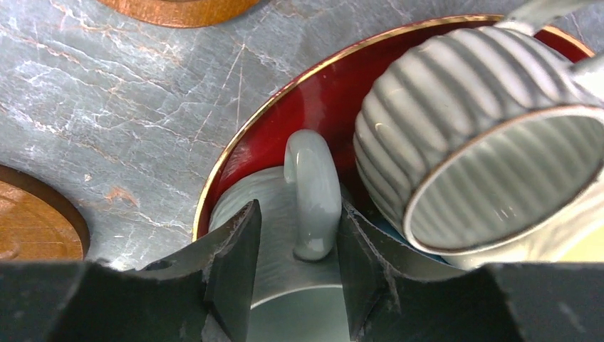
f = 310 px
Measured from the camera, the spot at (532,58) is 10.9 centimeters away.
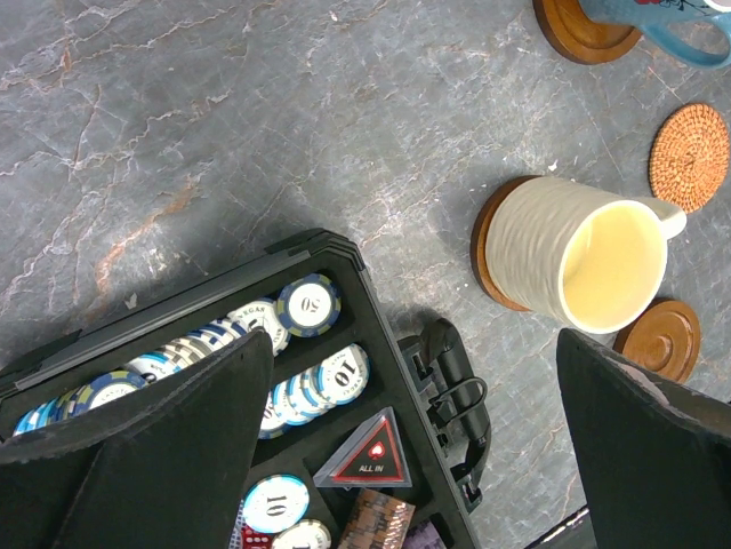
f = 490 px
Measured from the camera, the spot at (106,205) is 29.7 centimeters away.
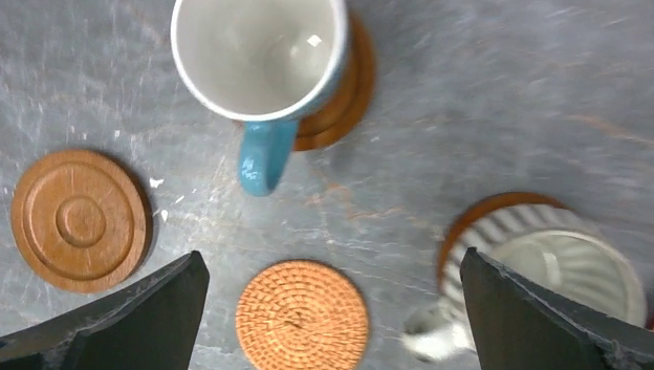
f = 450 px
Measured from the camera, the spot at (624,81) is 29.7 centimeters away.
